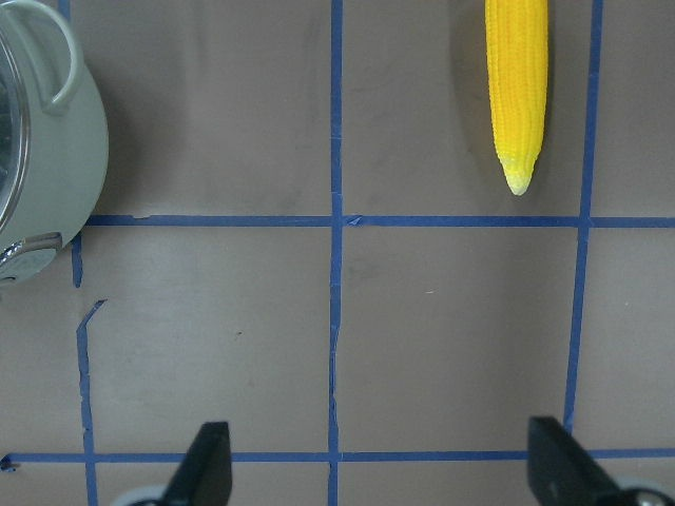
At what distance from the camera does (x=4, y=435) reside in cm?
48.5

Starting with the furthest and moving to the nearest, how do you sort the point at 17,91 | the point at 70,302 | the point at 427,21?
the point at 70,302, the point at 427,21, the point at 17,91

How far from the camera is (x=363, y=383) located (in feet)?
1.593

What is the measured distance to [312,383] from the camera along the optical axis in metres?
0.484

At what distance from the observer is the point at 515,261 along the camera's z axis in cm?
47.1

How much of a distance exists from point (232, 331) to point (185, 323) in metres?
0.046

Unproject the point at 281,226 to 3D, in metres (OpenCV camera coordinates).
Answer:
(-0.054, -0.027, 0.461)

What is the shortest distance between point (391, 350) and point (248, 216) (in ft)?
0.623

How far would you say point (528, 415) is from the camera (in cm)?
49.5

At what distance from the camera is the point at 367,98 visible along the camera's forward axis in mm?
446

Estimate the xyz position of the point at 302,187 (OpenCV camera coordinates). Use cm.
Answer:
(-3.4, -6.3, 45.6)

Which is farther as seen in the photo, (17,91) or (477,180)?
(477,180)

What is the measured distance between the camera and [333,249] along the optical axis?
46.6cm

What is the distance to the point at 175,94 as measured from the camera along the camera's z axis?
0.442m

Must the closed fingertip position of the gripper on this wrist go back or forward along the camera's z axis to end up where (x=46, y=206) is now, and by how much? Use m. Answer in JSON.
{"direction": "forward", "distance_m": 0.196}

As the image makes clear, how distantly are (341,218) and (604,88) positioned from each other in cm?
27.0

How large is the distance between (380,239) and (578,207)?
19.1cm

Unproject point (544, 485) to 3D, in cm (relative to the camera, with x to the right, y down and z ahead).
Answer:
(5.6, 6.3, 13.4)

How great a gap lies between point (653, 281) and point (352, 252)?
0.971ft

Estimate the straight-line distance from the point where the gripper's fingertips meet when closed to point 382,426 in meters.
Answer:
0.353

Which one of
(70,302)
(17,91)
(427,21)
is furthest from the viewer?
(70,302)

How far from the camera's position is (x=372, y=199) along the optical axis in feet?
1.507

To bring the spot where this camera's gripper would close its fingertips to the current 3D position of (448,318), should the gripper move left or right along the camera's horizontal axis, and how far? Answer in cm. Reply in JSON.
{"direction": "right", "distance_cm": 9.5}

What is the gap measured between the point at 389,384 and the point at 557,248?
0.687ft

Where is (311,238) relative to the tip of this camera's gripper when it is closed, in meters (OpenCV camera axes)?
(-0.038, -0.073, 0.303)

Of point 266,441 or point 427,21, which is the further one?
point 266,441

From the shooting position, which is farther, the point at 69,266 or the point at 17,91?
the point at 69,266
